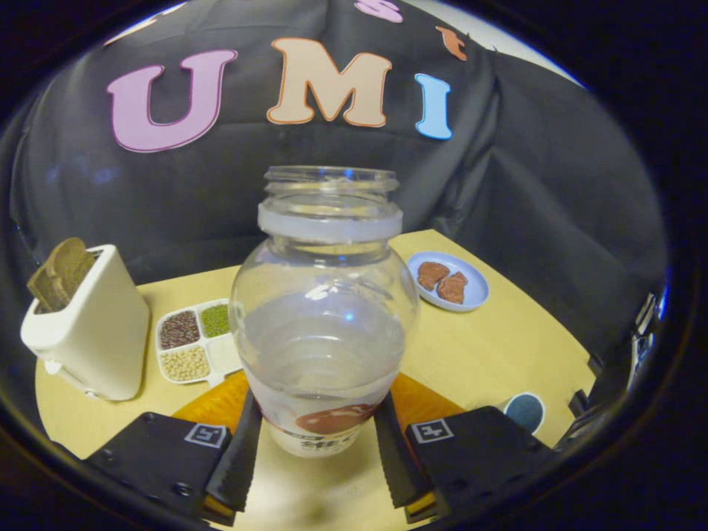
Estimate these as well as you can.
The z-distance from the camera to the spot at column 498, row 313 is 0.42 m.
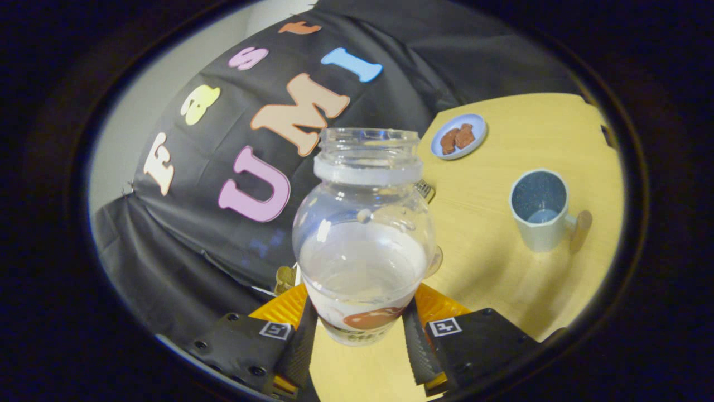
The z-distance from the camera to the spot at column 427, row 325 is 0.07 m.
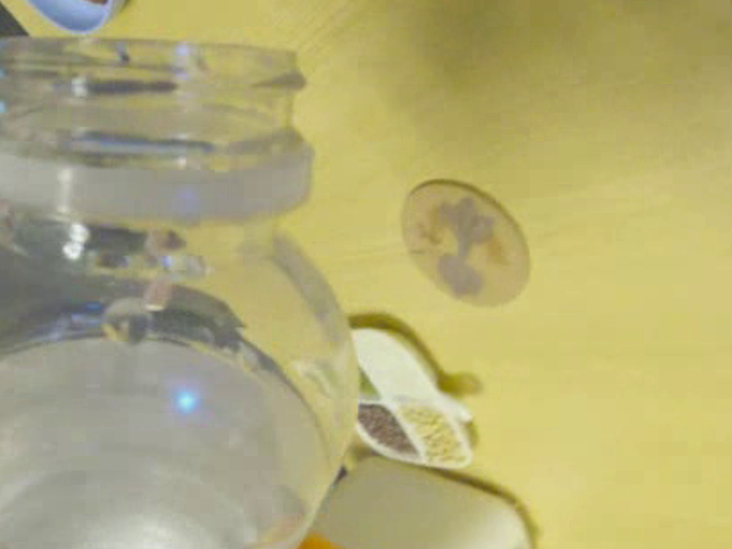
The z-distance from the camera to the spot at column 102, row 331 is 0.06 m.
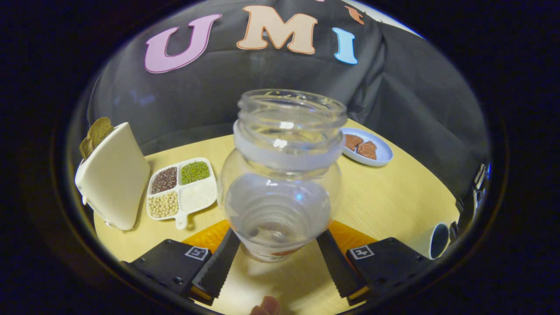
The z-distance from the camera to the spot at column 357, row 151 is 0.34 m.
